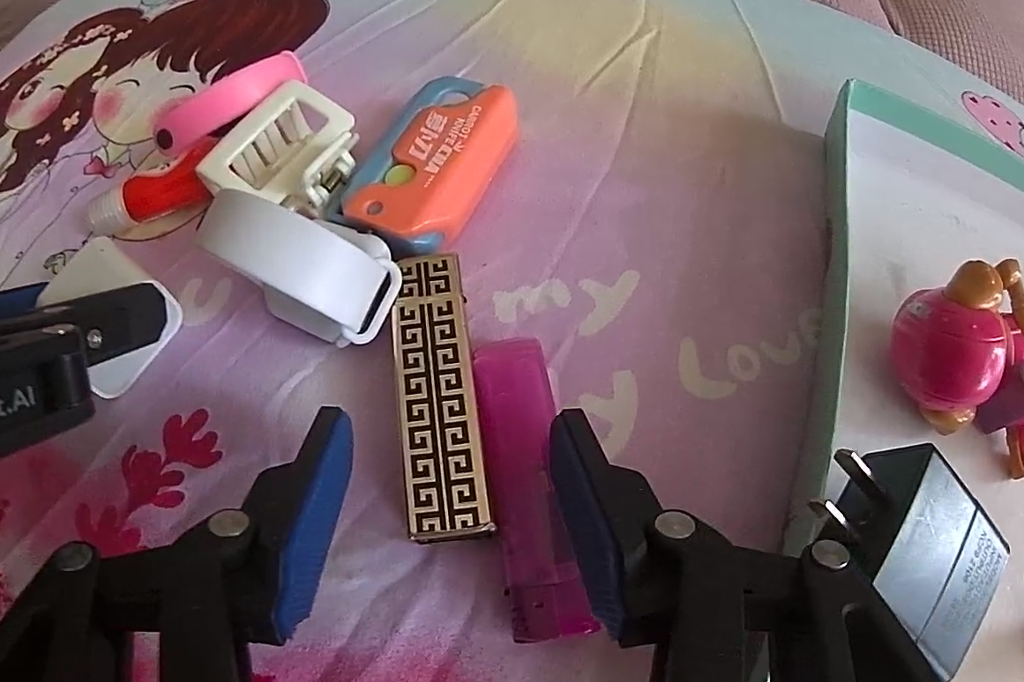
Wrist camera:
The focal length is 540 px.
Prompt: will need to grip the gold patterned lighter at (x=443, y=463), how wide is it
In meters, please. Reply in plain English.
Response: I'd estimate 0.02 m.

Prompt: How far from the camera would you say the magenta lighter at (x=512, y=374) is? In meters, please. Reply in plain English.
Response: Close to 0.14 m.

Prompt: Estimate the distance between the camera and the gold patterned lighter at (x=443, y=463). In meters, please. Reply in plain English.
Response: The camera is 0.12 m from the gold patterned lighter at (x=443, y=463).

Prompt: Distance from the magenta lighter at (x=512, y=374) to the gold patterned lighter at (x=443, y=463)? In meters, please. Reply in plain English.
Response: They're about 0.03 m apart.

